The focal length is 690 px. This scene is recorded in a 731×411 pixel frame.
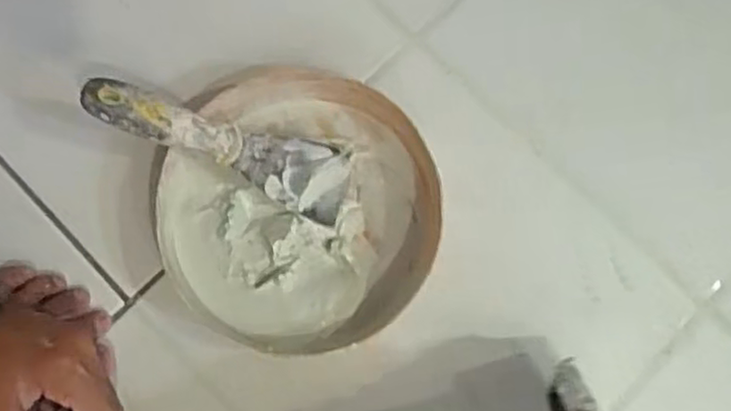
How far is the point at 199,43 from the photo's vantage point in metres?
0.545

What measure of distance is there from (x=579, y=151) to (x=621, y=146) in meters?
0.032

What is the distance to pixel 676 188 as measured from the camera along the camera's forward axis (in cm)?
52.5

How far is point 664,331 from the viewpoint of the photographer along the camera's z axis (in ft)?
1.634

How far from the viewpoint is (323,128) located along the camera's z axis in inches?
20.82

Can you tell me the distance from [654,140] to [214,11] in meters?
0.361

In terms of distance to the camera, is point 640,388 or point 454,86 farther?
point 454,86

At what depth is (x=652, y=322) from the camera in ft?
1.638

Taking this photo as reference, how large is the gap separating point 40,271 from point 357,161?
249 millimetres

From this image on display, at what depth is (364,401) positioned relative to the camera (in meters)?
0.490

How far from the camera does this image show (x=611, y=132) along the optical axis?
0.537m

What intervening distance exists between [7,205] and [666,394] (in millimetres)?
513

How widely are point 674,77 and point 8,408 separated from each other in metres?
0.523

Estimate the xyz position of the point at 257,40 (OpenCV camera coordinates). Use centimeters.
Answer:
(-8.6, -13.1, 54.6)

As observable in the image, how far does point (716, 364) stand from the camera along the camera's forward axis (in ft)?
1.609

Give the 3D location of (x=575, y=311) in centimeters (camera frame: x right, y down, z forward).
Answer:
(15.4, 7.7, 50.2)

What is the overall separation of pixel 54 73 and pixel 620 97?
0.445 meters

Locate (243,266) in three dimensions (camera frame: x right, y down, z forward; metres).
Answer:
(-0.087, 0.044, 0.490)

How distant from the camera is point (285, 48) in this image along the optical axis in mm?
545
